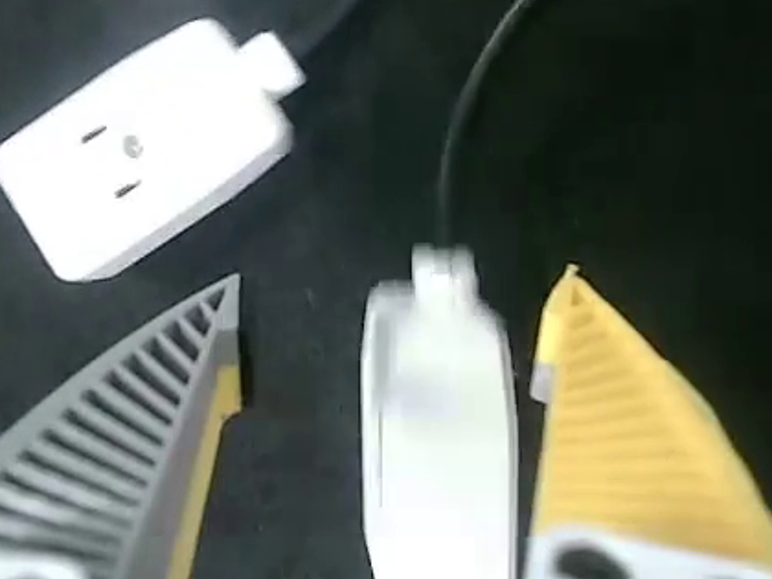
[request] how wide would u say the white corded connector at [179, 124] is
Roughly is fine. Tell me briefly.
[reply] About 3 cm, judging by the image.
[request] Measure longest side of the white corded connector at [179, 124]. Roughly is fine. Tell me briefly.
[reply] 6 cm end to end.
[request] What is the distance between the camera and the white corded connector at [179, 124]? Roughly is fine. Answer in a sentence.
[reply] Its depth is about 15 cm.
